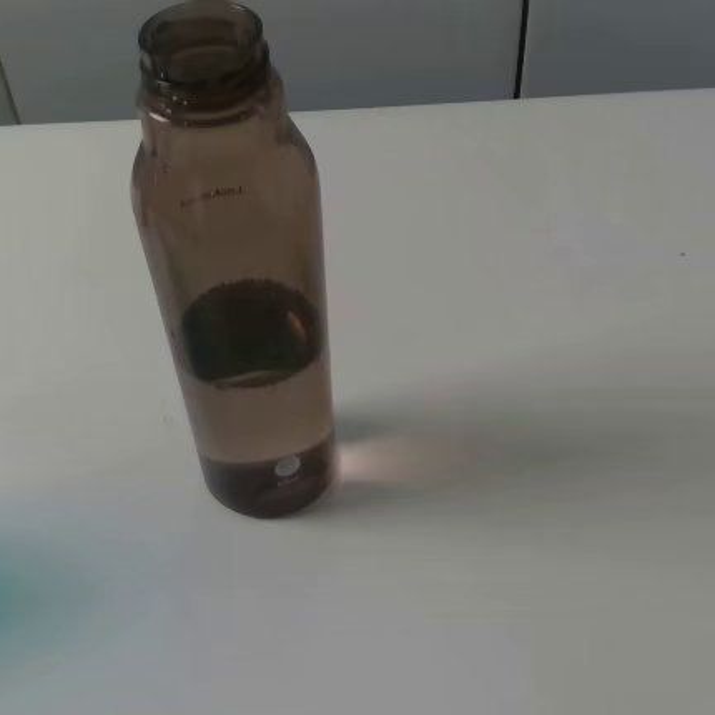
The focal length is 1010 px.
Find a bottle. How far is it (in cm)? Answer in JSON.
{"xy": [226, 195], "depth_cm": 31.8}
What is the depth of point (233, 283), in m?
0.344
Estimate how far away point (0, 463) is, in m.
0.474
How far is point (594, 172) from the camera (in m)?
0.598
